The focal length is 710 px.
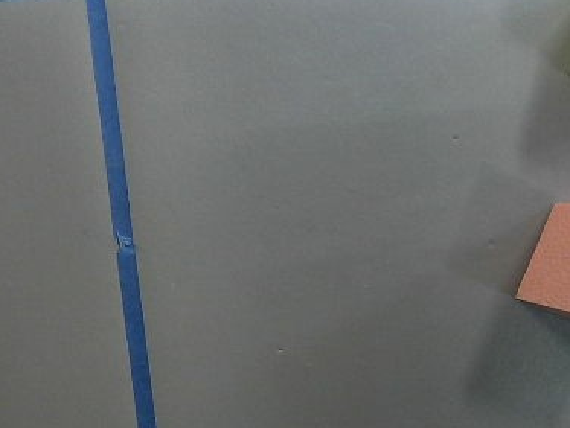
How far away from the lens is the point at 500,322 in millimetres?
418

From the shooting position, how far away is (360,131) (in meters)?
0.401

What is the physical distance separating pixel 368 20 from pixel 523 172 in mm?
126

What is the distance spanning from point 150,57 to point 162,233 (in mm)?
94

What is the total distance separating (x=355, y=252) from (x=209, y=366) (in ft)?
0.341

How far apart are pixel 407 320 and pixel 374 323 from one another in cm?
2.0

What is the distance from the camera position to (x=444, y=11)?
16.14 inches

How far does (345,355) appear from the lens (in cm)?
40.1

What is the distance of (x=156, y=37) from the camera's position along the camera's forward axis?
14.94 inches

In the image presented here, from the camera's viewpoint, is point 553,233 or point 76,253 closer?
point 76,253

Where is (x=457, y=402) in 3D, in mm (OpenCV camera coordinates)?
(101, 111, 414)

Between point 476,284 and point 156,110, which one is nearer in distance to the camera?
point 156,110

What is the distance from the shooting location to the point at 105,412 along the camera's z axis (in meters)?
0.375

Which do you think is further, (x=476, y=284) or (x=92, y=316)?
(x=476, y=284)

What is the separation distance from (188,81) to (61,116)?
2.73 inches

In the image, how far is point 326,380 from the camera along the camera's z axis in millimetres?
399

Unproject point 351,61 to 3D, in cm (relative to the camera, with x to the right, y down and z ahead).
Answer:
(3.7, -8.4, 40.0)

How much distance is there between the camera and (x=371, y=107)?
0.402 meters

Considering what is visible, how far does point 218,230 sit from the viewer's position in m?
0.386

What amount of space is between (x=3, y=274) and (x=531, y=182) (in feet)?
0.987

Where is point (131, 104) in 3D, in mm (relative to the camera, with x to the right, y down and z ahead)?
(-82, -58, 377)
